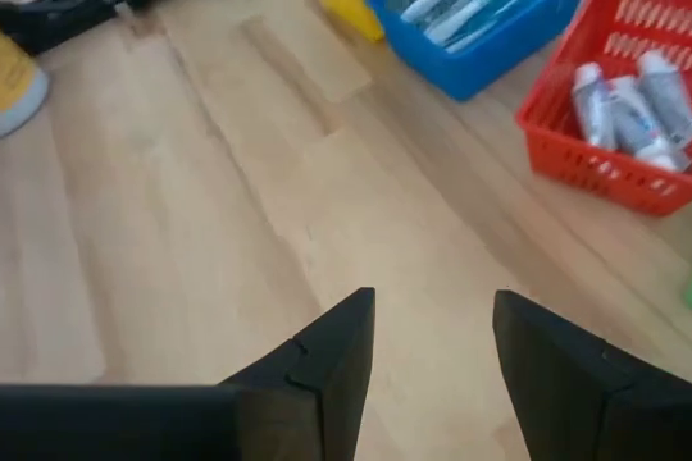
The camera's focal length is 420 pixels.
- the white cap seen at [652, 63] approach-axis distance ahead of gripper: 22.1 centimeters.
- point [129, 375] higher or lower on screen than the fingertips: Lower.
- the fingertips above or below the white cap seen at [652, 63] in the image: Below.
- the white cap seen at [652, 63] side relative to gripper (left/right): Right.
